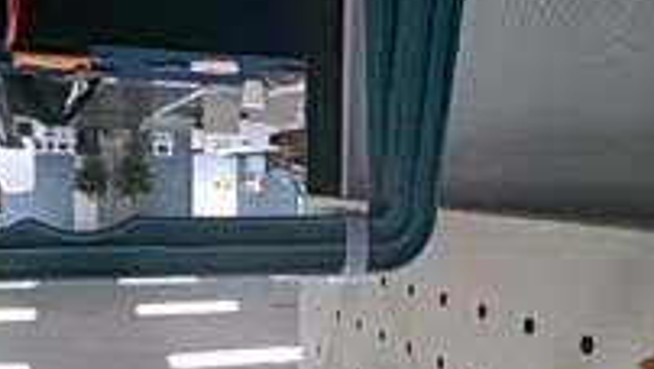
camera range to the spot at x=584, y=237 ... 9 inches.
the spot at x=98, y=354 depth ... 169 inches.
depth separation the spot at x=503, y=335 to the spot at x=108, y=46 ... 48 inches.
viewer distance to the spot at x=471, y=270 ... 11 inches.
